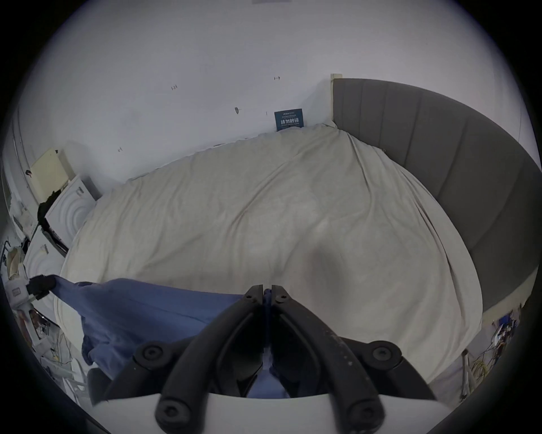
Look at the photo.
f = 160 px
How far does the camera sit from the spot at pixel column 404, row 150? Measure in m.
approximately 0.349 m
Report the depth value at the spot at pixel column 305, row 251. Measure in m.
approximately 0.303 m
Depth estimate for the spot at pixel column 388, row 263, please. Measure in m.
approximately 0.247 m
